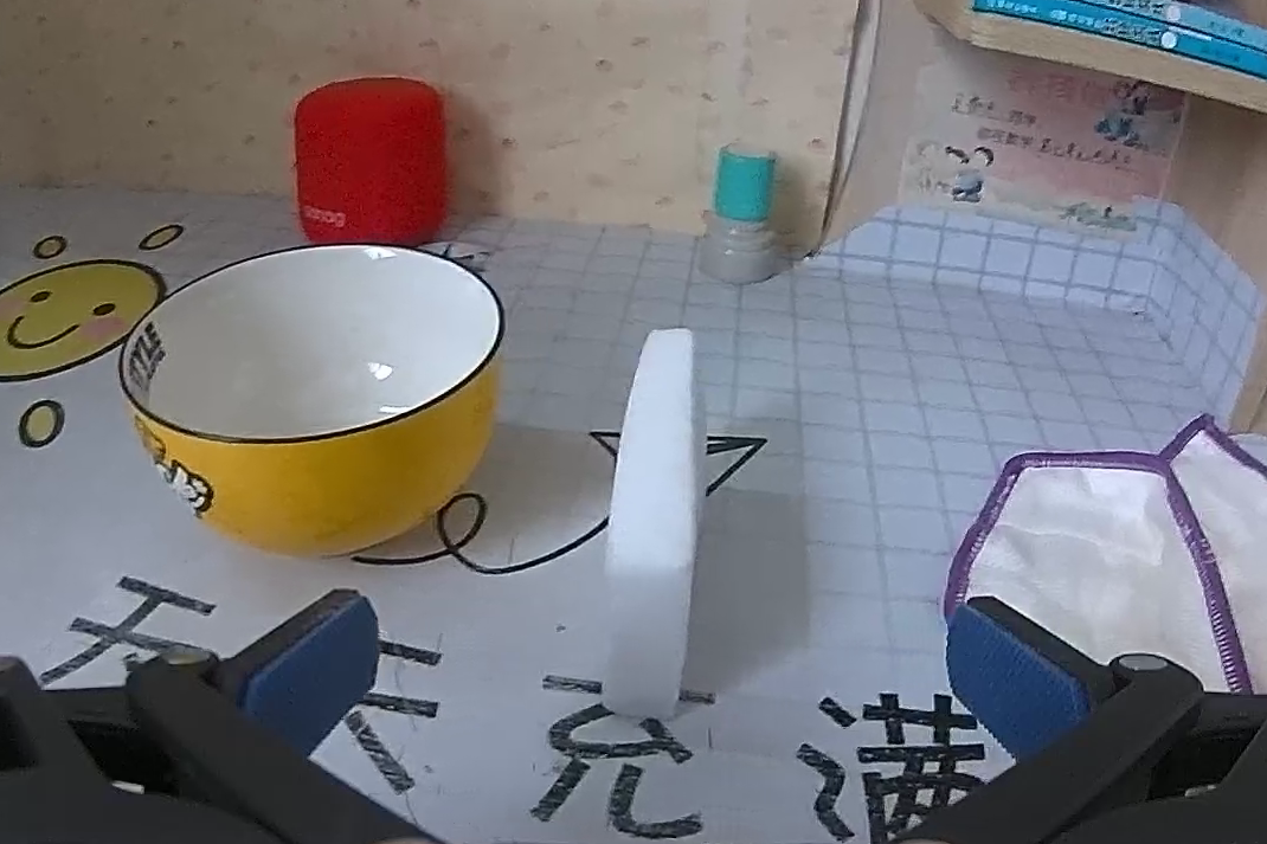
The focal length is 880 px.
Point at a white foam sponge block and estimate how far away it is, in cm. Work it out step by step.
Position in the image: (654, 509)
Edge pixels: (607, 521), (699, 531)
Size in the image = sqrt((699 - 607)^2 + (531 - 521)^2) = 93 px
True size: about 2.0 cm
Depth = focal length * true size / size in the image = 880 * 2.0 / 93 = 18.9 cm
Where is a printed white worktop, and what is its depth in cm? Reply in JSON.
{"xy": [891, 332], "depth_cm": 38.5}
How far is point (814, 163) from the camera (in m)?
0.427
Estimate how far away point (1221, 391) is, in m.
0.337
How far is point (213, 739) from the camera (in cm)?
6.9
